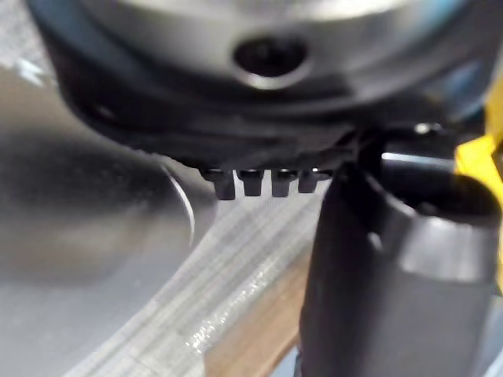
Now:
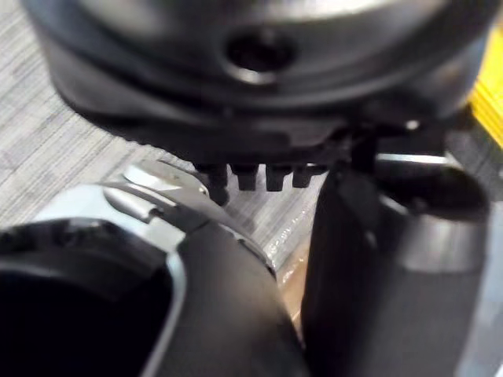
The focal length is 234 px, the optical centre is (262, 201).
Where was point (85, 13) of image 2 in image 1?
on the gripper
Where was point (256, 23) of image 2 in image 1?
moved
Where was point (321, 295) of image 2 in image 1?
on the gripper
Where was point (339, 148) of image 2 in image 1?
on the gripper
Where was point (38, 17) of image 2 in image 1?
on the gripper
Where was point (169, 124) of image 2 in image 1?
on the gripper
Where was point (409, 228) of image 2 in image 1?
on the gripper
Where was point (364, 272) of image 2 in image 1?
on the gripper
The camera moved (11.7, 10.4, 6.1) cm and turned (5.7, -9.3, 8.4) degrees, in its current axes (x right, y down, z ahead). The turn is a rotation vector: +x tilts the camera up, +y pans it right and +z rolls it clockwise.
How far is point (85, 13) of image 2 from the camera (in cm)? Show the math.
Same point in image 1: it moves with the camera, so can't triangulate
Depth: about 3.8 cm
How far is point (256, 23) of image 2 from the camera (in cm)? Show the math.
Same point in image 1: it moved, so can't triangulate
Depth: about 3.9 cm
